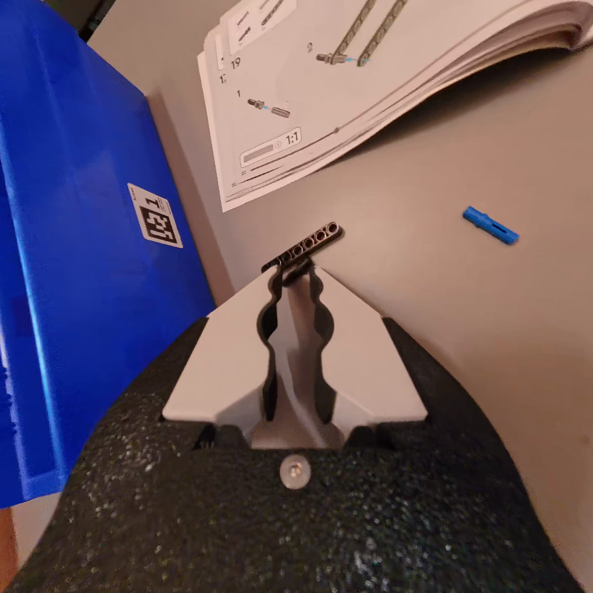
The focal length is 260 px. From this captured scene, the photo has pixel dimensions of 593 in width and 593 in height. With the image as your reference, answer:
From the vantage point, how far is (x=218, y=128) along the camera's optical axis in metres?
0.186

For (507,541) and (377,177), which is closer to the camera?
(507,541)

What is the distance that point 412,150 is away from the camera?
0.131 m

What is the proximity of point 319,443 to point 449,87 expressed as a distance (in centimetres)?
20.0

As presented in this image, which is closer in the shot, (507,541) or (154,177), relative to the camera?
(507,541)

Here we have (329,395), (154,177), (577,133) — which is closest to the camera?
(329,395)

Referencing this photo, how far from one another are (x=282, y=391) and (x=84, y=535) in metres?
0.123

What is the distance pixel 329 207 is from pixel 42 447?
0.295 m

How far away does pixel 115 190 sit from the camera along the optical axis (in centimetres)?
14.6

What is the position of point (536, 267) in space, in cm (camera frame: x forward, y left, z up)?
(11.0, -10.3, 1.3)

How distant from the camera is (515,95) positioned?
11.3 cm

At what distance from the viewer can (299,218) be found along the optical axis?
15.9 centimetres

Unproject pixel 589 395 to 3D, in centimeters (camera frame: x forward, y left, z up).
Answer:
(10.2, -11.8, -4.0)

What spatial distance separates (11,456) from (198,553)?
27.4cm

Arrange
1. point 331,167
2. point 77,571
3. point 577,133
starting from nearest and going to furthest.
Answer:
1. point 77,571
2. point 577,133
3. point 331,167

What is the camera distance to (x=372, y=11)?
125mm

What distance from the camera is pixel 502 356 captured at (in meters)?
0.114

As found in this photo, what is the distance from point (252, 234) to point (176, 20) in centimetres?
19.5

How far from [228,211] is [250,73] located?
9.3 centimetres

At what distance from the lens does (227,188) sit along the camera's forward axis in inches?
7.19

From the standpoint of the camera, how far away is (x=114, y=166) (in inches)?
6.03

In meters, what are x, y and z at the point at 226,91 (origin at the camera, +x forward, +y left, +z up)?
(0.183, 0.050, 0.146)

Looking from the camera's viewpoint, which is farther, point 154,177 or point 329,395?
point 154,177
